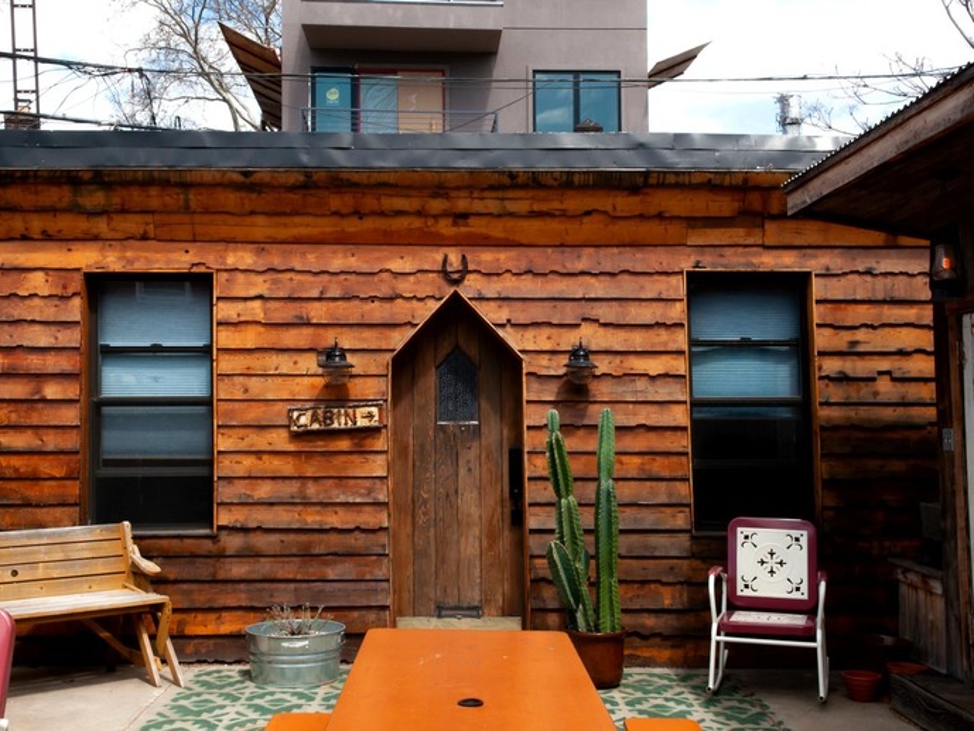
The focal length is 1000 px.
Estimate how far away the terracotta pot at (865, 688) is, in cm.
550.4
